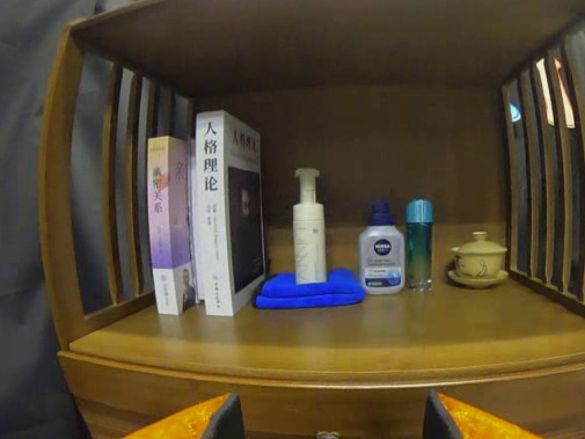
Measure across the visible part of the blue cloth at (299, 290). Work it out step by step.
Real size: about 12.5 cm
Edge pixels: (259, 294), (360, 285)
Size in the image = sqrt((360 - 259)^2 + (294 - 285)^2) = 101 px
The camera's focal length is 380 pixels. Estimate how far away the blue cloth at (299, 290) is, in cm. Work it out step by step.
Distance = focal length * real size / size in the image = 380 * 12.5 / 101 = 47.0 cm
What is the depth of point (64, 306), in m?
0.298
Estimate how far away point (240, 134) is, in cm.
45.9
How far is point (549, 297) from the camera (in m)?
0.431
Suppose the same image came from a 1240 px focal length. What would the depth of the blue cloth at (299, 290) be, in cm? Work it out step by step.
Distance = focal length * real size / size in the image = 1240 * 12.5 / 101 = 153.5 cm
